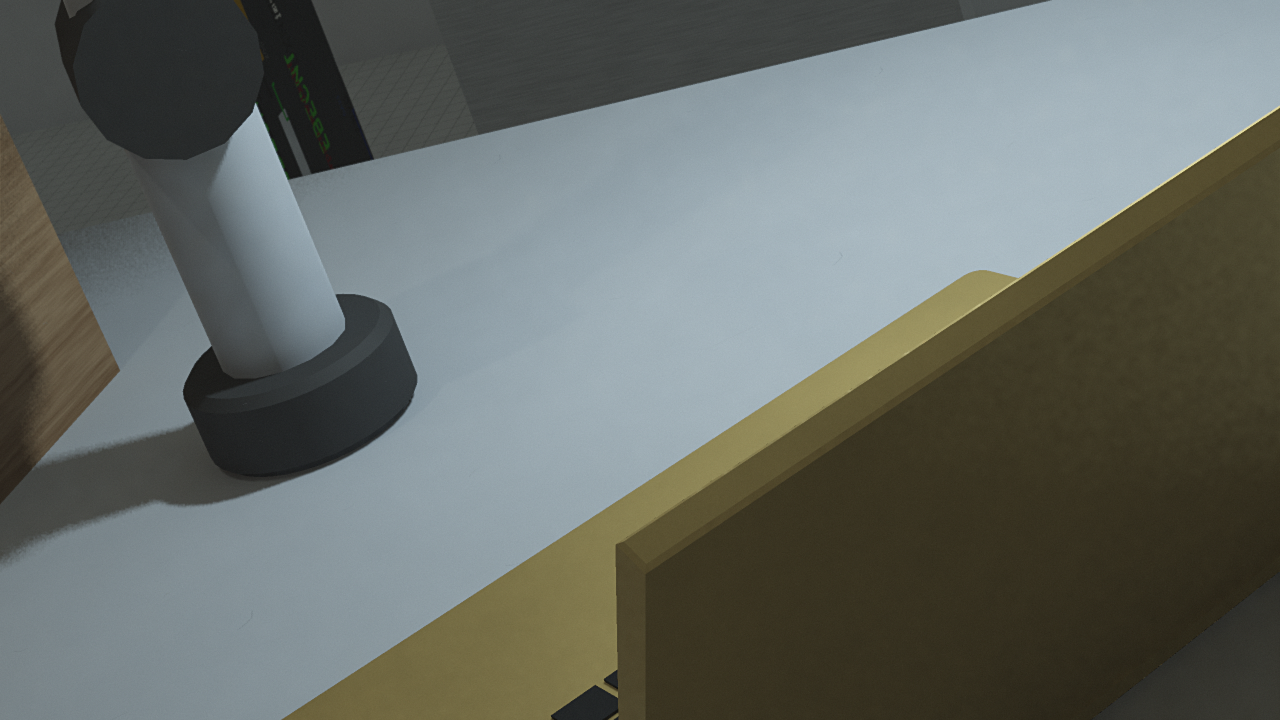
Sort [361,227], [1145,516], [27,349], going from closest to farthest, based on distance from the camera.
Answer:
[1145,516] → [27,349] → [361,227]

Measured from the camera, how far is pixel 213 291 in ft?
2.808

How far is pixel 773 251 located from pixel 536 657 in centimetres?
27.7

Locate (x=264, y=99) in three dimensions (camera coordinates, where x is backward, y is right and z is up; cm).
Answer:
(-280.3, -45.3, 31.4)

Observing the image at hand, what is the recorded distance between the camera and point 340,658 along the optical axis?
2.431 feet

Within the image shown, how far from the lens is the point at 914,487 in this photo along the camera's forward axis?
0.439 m

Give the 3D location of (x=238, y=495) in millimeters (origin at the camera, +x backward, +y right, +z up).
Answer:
(-870, -150, -51)

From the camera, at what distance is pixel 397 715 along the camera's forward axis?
678 millimetres

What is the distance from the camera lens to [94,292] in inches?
43.99

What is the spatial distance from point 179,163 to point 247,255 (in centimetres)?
4.2

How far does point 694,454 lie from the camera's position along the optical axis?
0.761m

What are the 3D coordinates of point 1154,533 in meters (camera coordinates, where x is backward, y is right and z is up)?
(-0.544, 0.120, -0.041)

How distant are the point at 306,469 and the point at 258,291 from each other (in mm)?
70

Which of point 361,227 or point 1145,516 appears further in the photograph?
point 361,227

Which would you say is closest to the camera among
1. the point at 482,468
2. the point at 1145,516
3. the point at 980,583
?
the point at 980,583

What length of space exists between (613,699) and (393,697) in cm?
7.6

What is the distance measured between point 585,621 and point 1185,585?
189 millimetres

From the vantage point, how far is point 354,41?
157.73 inches

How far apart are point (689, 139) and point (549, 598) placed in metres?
0.384

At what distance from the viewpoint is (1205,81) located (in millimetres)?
926

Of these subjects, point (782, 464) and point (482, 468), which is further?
point (482, 468)

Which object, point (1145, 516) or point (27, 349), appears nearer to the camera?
point (1145, 516)

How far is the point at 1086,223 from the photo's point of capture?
84.8 cm
